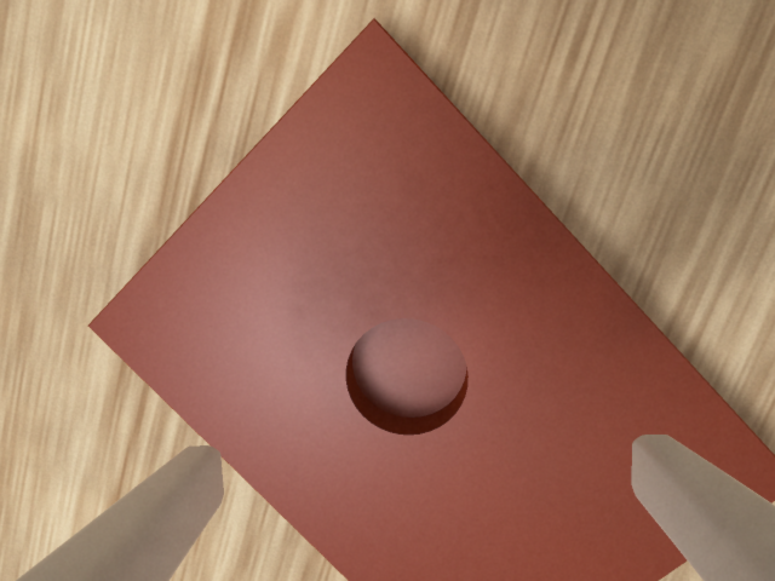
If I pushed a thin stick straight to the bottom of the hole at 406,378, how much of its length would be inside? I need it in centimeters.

1.2

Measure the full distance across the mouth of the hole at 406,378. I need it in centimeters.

3.5

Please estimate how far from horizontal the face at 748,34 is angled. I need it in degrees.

0

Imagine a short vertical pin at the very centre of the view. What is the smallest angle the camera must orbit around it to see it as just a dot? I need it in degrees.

13

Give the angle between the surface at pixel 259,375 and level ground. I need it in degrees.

0

